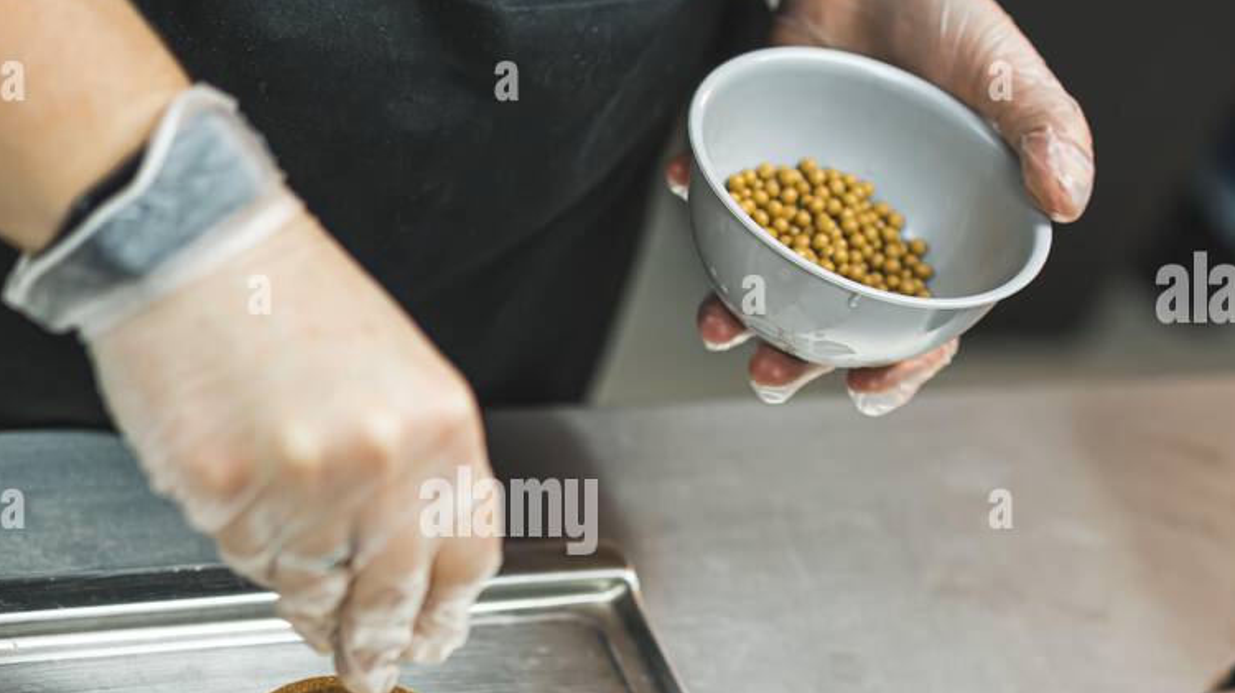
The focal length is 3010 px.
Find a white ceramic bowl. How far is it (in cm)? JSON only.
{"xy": [901, 172], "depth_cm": 98.7}
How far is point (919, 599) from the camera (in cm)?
106.6
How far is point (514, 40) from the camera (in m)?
0.957
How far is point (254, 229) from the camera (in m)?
0.778
